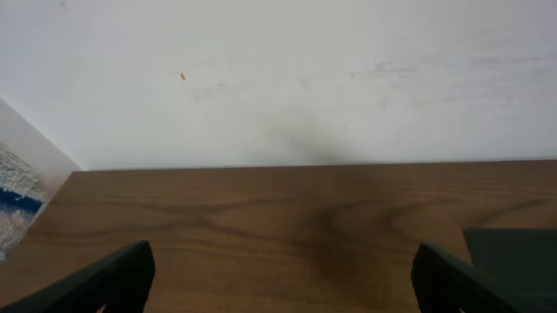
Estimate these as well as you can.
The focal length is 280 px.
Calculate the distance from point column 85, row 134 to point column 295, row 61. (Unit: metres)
0.425 metres
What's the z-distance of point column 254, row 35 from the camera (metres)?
0.358 metres
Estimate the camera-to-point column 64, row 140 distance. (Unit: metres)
0.550 metres
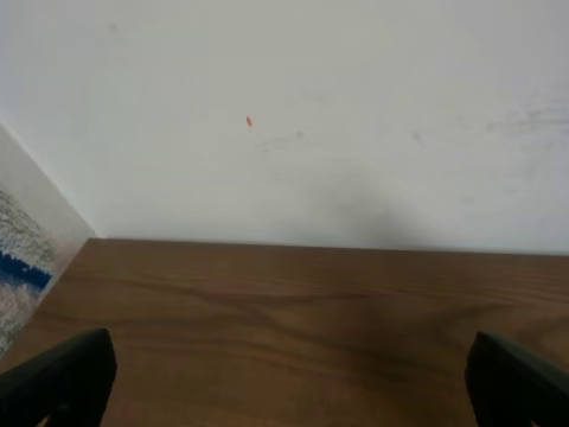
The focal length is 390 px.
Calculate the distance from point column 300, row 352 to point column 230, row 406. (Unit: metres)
0.086 metres
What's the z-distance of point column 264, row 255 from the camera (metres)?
0.506 metres
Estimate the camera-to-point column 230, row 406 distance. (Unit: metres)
0.376 metres
